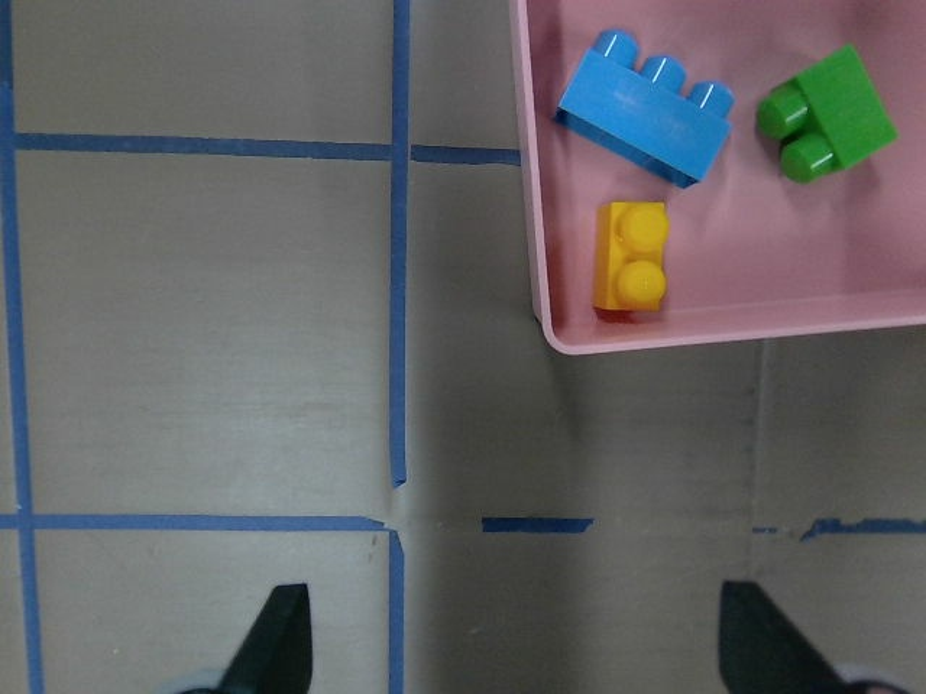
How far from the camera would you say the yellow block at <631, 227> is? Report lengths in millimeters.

Approx. 369 mm.

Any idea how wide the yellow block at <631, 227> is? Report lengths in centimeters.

Approx. 3.9 cm.

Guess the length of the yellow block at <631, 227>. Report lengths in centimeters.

Approx. 5.9 cm.

